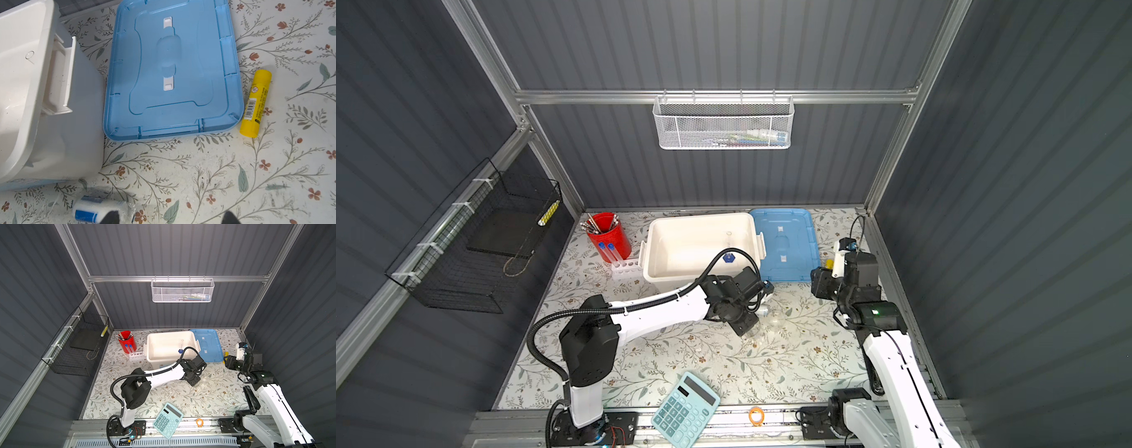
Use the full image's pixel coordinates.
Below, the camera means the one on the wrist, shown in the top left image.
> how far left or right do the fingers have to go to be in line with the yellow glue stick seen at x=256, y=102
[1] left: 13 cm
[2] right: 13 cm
2
